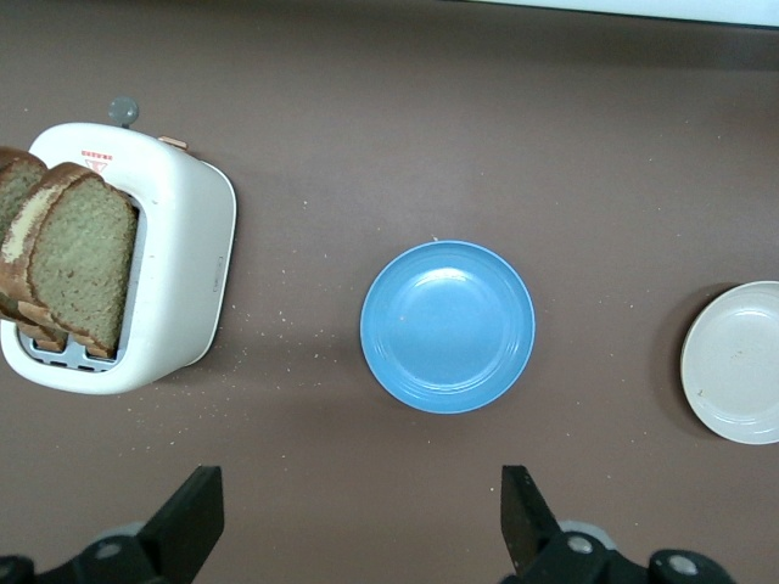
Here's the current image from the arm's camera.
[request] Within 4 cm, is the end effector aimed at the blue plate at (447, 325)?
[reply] No.
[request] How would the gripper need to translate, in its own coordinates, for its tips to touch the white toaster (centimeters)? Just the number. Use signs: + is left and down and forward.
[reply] [+16.6, -12.5, +23.9]
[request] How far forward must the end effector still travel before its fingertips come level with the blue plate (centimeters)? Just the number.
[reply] 38.8
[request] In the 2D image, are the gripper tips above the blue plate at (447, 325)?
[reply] No.
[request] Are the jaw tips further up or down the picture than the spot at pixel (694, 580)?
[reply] Up.
